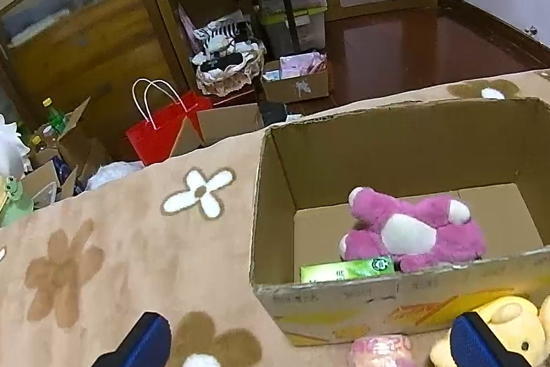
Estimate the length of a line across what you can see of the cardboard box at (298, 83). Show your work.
Real size ≈ 24.4 cm
Edges: (261, 79), (329, 87)
Apparent size = sqrt((329 - 261)^2 + (87 - 79)^2) = 68 px
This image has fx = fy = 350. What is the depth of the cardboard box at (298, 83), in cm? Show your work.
Depth = focal length * real size / apparent size = 350 * 24.4 / 68 = 125.6 cm
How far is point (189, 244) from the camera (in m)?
0.358
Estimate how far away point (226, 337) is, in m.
0.287
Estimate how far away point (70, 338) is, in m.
0.298
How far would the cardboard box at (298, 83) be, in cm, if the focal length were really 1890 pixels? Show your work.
Depth = focal length * real size / apparent size = 1890 * 24.4 / 68 = 678.2 cm
